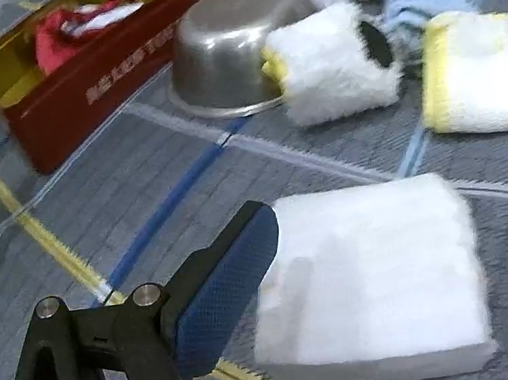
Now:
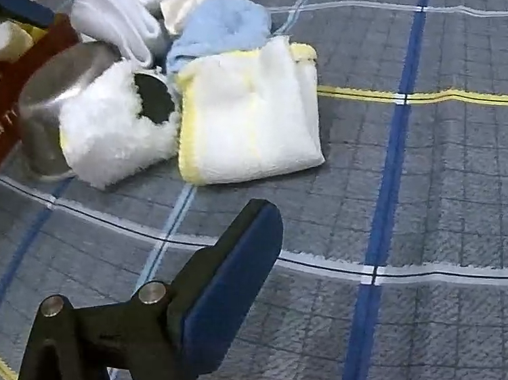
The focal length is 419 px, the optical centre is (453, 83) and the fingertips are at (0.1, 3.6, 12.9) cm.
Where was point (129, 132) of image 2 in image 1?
[361, 72]
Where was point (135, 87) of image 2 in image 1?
[360, 30]
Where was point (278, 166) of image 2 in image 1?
out of view
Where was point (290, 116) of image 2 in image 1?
out of view
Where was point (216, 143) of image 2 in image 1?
[471, 92]
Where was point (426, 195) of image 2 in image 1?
out of view
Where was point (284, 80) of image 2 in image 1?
out of view
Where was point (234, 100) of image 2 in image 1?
[487, 55]
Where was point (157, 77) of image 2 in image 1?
[375, 25]
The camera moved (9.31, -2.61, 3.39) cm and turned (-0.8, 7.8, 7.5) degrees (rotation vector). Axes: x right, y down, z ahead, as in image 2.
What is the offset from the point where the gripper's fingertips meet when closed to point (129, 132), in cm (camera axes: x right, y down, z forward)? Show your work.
Match in image 1: (361, 72)
Lens distortion: too large to triangulate
Depth by eye ≈ 16.8 cm
Right of the camera ≈ -16.8 cm
Down from the camera ≈ 2.6 cm
Offset = (right, down, depth) − fingertips = (-16.8, 2.6, 16.8) − (0.1, 3.6, 12.9) = (-16.9, -1.0, 3.9) cm
Between the fingers? no
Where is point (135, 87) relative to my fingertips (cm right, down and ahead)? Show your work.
Match in image 1: (360, 30)
Lens distortion: too large to triangulate
Depth by eye ≈ 18.6 cm
Right of the camera ≈ -18.0 cm
Down from the camera ≈ 0.2 cm
Offset = (right, down, depth) − fingertips = (-18.0, 0.2, 18.6) − (0.1, 3.6, 12.9) = (-18.1, -3.4, 5.7) cm
Between the fingers? no
